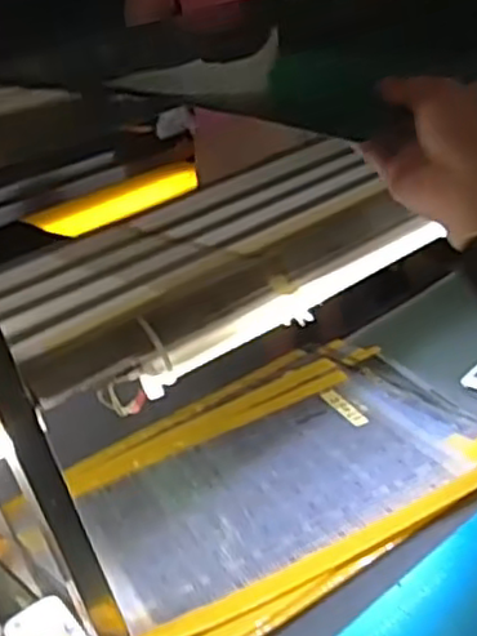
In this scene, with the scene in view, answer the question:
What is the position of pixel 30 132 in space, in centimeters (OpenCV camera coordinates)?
(-51.1, -45.2, 213.4)

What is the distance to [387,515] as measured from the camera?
34.11 inches

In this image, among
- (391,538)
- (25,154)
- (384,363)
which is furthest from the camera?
(25,154)

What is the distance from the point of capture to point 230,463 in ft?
3.357

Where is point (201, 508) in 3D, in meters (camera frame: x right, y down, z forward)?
(-0.045, 0.231, 0.952)

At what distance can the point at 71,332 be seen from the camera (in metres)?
0.704

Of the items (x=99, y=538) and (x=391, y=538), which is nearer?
(x=391, y=538)

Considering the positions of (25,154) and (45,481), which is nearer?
(45,481)

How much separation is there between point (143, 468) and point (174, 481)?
5.9 cm

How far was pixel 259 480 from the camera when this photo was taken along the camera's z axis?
987mm

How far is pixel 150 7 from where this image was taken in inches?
72.68

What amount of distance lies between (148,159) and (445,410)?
4.127 feet

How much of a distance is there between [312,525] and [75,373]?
355 millimetres

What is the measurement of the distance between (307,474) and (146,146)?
1.286 meters

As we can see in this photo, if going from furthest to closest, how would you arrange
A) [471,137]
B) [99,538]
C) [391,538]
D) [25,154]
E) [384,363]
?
[25,154] > [384,363] > [99,538] > [391,538] > [471,137]

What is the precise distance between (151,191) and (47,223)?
0.336 metres

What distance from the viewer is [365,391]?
1132 mm

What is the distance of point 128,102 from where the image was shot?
204.3cm

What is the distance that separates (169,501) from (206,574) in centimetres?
13.8

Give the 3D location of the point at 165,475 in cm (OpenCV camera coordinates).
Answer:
(-9.2, 20.1, 101.2)

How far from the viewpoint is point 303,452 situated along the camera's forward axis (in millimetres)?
1032

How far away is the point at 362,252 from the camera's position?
762 mm

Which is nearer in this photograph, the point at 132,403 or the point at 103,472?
the point at 132,403
